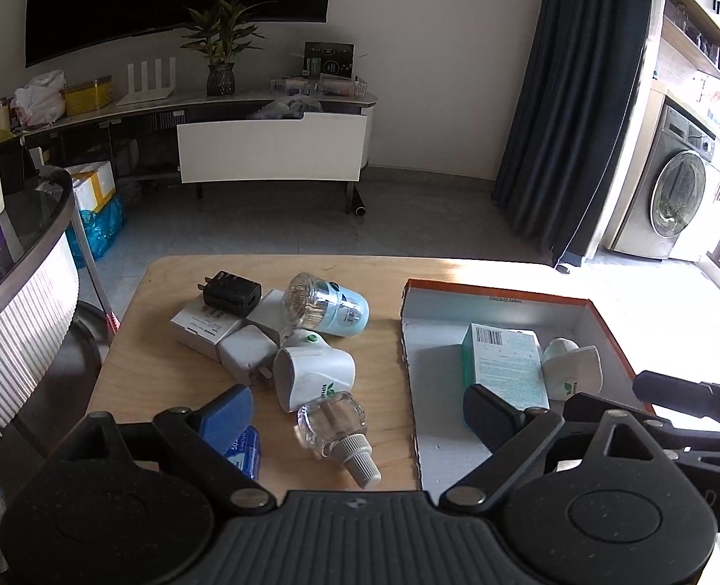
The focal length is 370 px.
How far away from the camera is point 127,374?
27.8 cm

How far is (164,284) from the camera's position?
1.251 feet

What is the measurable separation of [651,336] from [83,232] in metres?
1.759

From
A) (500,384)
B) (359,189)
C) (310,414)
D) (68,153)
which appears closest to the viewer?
(310,414)

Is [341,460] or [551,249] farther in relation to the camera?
[551,249]

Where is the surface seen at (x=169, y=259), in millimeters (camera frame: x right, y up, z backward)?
(-241, 43, -420)

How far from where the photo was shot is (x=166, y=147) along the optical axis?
47.27 inches

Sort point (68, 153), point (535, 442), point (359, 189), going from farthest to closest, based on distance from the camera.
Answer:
1. point (359, 189)
2. point (68, 153)
3. point (535, 442)

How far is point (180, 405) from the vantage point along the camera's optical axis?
26.5 centimetres

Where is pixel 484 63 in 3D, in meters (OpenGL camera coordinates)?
(0.536, 0.998, -1.297)

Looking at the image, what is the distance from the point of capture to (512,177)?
146.9 cm

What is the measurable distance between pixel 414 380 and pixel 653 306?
153.3 cm

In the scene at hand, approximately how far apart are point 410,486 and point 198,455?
0.676 feet

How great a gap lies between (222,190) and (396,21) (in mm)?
1014

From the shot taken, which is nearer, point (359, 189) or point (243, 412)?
point (243, 412)

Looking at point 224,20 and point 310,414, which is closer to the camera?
point 310,414

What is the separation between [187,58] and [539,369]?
154.4cm

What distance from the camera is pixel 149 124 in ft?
3.852

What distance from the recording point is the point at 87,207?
0.907 metres

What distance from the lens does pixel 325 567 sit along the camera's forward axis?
0.041 meters

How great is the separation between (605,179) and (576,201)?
153mm

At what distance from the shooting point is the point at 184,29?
40.75 inches

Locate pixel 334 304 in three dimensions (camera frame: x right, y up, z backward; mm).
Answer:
(-22, -10, -310)
